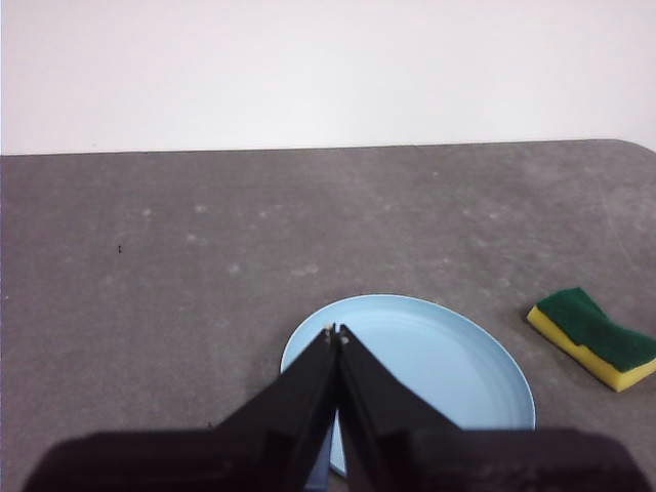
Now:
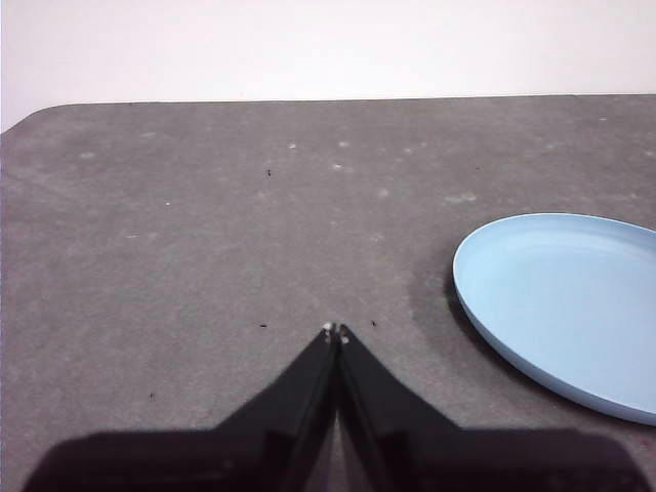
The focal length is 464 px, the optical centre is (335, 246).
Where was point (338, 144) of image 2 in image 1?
[195, 208]
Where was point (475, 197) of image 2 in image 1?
[317, 269]
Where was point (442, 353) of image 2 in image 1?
hidden
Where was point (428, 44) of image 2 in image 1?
[284, 101]
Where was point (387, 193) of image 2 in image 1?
[238, 268]
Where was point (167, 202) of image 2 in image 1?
[6, 295]
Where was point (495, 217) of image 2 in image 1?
[331, 296]
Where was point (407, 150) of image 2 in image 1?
[262, 214]
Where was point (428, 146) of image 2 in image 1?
[282, 208]
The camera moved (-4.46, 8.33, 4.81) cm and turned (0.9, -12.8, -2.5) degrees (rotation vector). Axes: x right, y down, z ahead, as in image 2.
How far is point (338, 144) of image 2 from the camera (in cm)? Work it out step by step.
In image 1: (195, 208)
Lens distortion: small
Without the rotation = (195, 208) rotated by (-0.9, 12.8, 2.5) degrees = (304, 213)
Shift in y = 213 − 144 = 69 px
Pixels from centre = 213 − 246 = -33 px
Depth = (focal length × move down − pixels from centre × move ahead) / shift = (464 × 8.33 − (-33) × 4.81) / 69 = (3865.12 − (-158.73)) / 69 = 4023.85 / 69 = 58.3 cm
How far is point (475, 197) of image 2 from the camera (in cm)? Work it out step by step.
In image 1: (317, 269)
Lens distortion: small
Without the rotation = (317, 269) rotated by (-0.9, 12.8, 2.5) degrees = (420, 278)
Shift in y = 278 − 197 = 81 px
Pixels from centre = 278 − 246 = 32 px
Depth = (focal length × move down − pixels from centre × move ahead) / shift = (464 × 8.33 − 32 × 4.81) / 81 = (3865.12 − 153.92) / 81 = 3711.2 / 81 = 45.8 cm
